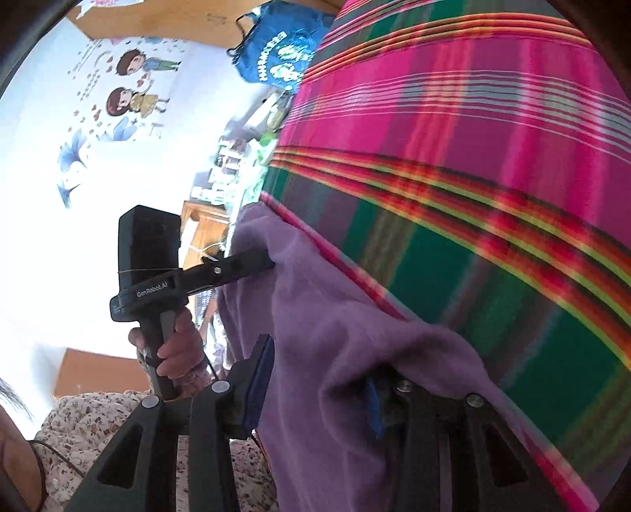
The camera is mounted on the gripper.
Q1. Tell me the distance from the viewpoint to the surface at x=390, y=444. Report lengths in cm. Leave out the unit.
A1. 6.6

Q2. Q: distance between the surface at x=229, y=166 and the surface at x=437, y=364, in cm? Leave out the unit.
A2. 155.0

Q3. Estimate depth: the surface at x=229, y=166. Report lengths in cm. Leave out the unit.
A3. 133.4

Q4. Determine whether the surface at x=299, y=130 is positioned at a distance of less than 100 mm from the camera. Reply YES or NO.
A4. NO

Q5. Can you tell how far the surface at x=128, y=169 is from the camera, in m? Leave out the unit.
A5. 1.205

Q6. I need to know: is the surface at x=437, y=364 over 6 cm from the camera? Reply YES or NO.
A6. YES

